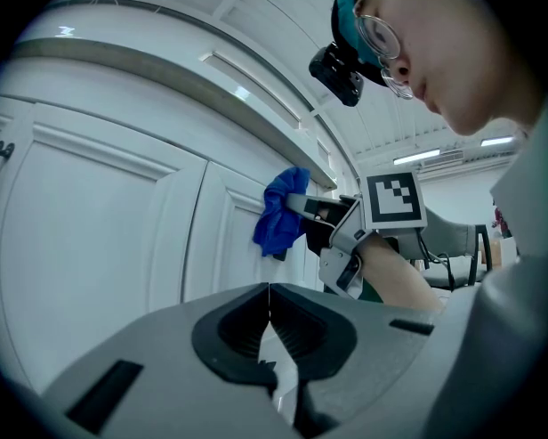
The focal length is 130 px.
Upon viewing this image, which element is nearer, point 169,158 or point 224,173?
point 169,158

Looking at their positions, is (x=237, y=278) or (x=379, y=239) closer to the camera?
(x=379, y=239)

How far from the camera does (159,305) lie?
101 millimetres

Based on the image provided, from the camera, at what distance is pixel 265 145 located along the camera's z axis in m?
0.244

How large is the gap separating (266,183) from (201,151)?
0.116 m

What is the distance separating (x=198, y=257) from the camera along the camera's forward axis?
14.1cm

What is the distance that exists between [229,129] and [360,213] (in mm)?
223

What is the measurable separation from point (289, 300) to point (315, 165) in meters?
0.302

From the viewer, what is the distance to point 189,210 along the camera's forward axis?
14.0 centimetres

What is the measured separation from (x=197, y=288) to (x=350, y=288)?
0.184 metres

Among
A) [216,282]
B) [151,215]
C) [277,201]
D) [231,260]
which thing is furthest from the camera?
[277,201]

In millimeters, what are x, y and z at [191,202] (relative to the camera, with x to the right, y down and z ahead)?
(-96, -20, 142)

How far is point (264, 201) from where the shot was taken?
0.217m

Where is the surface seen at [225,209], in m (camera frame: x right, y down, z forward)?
(-0.064, -0.013, 0.172)

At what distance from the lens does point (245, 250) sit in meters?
0.192

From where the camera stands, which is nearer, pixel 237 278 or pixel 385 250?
pixel 385 250

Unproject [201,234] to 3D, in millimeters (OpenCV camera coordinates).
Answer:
(-86, 18, 147)

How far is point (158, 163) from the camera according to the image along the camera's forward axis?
0.118 m

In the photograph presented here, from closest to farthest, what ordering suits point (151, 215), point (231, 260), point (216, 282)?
point (151, 215)
point (216, 282)
point (231, 260)

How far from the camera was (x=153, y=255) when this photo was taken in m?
0.108

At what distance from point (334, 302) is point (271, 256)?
167 millimetres

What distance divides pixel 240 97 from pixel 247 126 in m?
0.051

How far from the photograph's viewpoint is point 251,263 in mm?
198
